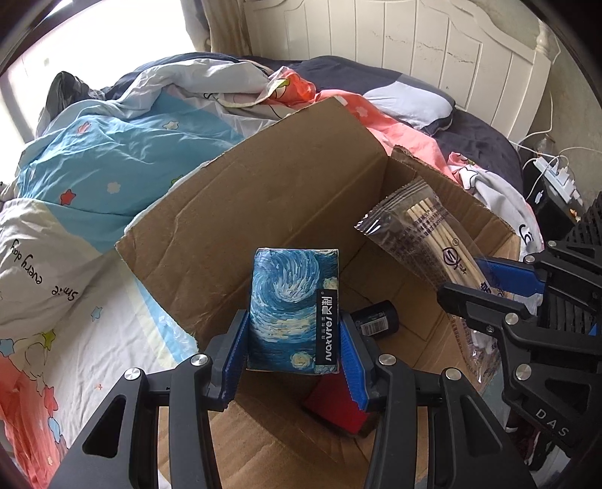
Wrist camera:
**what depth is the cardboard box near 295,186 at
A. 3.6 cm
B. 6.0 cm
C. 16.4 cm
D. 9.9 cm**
C

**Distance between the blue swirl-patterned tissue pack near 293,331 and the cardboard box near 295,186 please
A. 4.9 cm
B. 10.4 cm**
B

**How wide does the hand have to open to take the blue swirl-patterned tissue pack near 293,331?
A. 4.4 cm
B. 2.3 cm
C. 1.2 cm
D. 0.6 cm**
A

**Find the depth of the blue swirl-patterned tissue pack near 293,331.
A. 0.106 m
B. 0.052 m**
A

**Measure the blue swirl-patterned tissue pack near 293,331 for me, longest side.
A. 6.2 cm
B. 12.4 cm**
A

